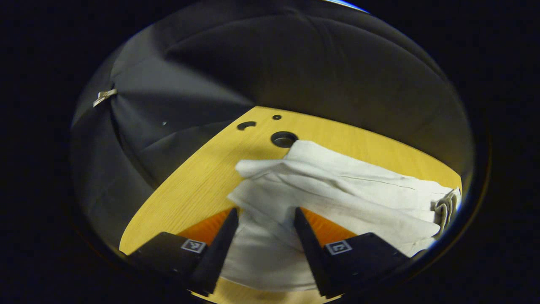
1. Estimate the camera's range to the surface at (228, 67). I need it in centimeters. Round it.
25 cm
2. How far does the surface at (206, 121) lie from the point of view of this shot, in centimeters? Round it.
39 cm
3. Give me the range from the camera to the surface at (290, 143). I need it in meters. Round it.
0.25 m
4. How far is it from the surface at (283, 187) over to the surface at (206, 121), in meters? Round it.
0.35 m
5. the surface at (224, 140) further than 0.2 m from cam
yes
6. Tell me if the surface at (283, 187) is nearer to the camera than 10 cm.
no
